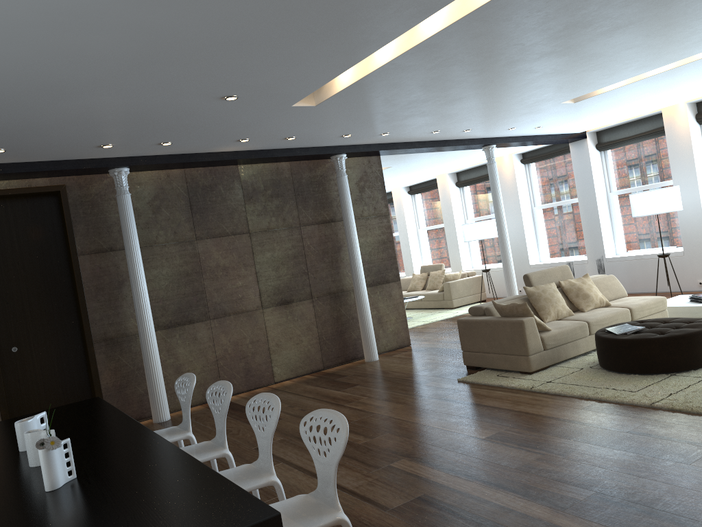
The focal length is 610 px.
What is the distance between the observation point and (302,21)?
375 centimetres

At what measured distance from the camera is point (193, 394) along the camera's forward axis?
24.3ft

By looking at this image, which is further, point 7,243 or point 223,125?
point 7,243

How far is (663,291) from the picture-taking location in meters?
10.3

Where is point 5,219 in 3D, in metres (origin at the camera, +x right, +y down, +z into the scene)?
(-3.79, -0.49, 6.67)

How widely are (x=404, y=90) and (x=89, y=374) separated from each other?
15.5 ft

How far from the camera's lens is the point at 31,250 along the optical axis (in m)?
6.79

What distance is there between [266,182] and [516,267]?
685cm

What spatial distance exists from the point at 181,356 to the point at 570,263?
23.0 ft

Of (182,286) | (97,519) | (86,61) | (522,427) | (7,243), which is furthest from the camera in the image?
(182,286)

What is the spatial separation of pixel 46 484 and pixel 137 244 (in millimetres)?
4532

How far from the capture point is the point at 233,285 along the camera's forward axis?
777 cm

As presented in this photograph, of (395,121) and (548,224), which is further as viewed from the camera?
(548,224)

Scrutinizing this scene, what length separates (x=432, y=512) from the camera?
11.4 ft

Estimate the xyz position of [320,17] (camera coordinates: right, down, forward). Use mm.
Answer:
(-187, -1506, 3726)

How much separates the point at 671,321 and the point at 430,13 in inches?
158

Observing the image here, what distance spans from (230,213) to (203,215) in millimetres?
346

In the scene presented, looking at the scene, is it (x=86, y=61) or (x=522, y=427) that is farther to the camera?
(x=522, y=427)

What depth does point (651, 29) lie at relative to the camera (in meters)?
5.16

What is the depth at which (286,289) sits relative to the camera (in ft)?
26.8

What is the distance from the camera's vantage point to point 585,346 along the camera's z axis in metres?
6.63

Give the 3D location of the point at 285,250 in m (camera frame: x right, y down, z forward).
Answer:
(-0.88, -0.17, 8.19)

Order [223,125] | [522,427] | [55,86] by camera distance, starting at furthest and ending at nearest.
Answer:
[223,125] → [522,427] → [55,86]
